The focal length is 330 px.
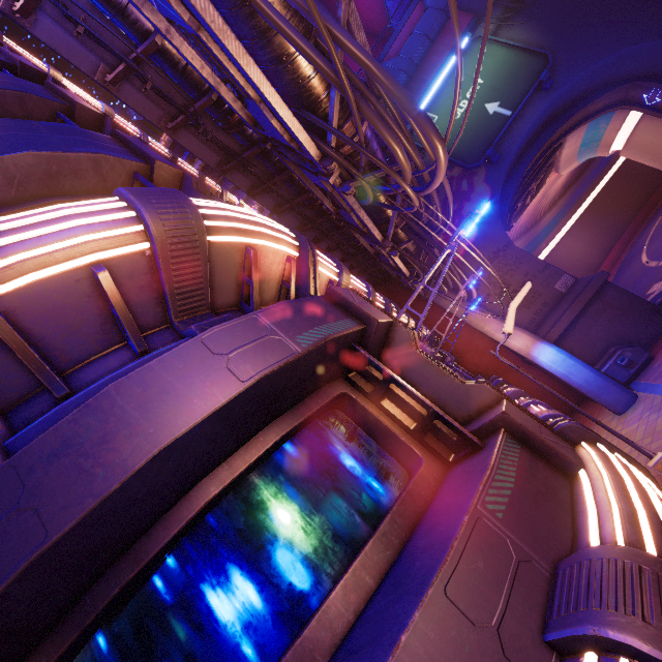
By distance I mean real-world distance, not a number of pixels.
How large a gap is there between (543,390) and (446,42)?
26.4 meters

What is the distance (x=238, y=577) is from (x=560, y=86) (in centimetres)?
2818

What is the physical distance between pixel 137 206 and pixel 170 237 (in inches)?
14.4

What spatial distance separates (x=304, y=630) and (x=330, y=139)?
7.24 meters

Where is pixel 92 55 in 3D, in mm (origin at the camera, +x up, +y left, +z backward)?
(5573, 4820, -6691)

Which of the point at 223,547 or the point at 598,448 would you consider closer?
the point at 223,547

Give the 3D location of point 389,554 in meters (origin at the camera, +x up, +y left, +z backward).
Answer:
(-1.60, -0.42, -2.36)

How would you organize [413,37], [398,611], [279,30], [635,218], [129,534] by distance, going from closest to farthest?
1. [398,611]
2. [129,534]
3. [279,30]
4. [413,37]
5. [635,218]

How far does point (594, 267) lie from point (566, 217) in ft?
32.7

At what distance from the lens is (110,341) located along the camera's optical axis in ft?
10.1

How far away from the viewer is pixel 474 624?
175 centimetres

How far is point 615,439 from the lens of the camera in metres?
13.5

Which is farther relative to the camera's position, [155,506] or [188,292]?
[188,292]

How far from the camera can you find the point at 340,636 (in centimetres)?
204

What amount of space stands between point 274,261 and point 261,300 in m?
0.56

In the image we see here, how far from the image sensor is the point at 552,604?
73.1 inches

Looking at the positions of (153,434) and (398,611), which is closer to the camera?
(398,611)

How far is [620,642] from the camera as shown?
1.47 m

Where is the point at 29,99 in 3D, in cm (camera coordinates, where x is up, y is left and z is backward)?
(429, 559, -614)

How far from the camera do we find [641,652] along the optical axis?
142 centimetres

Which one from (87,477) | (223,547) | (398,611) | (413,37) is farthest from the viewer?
(413,37)

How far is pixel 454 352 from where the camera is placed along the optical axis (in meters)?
22.9

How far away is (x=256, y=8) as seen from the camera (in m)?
4.61
